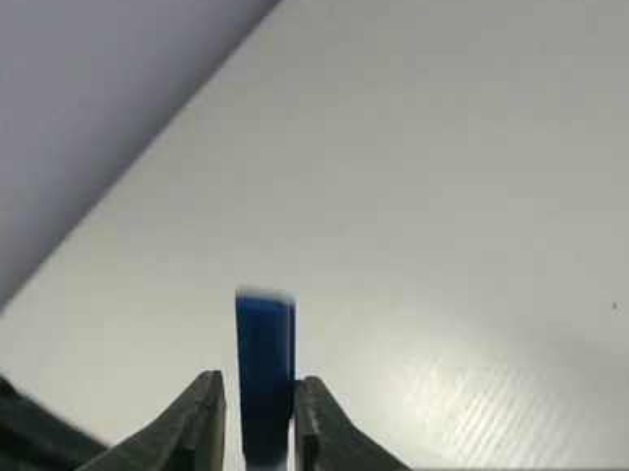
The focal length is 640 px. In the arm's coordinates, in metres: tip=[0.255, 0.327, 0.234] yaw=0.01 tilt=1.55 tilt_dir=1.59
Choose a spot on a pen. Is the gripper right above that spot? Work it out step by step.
Pen: at (264, 315)
Spot straight below the gripper: (272, 382)
Gap right in the image ≈ 0.010 m
Gap up in the image ≈ 0.001 m
Image right, in the arm's axes = (cos(yaw), sin(yaw)) = (cos(0.01), sin(0.01)) = (1.000, 0.010)
Image up, in the arm's axes = (-sin(yaw), cos(yaw)) = (-0.010, 1.000)
Move = gap right × image right + gap up × image up = 0.010 × (1.000, 0.010) + 0.001 × (-0.010, 1.000) = (0.010, 0.001) m
Target = tip + move = (0.255, 0.327) + (0.010, 0.001) = (0.265, 0.328) m
Distance to move = √(0.010² + 0.001²) = 0.010 m
Lined up (within 0.02 m)? 0.010 < 0.02, so yes
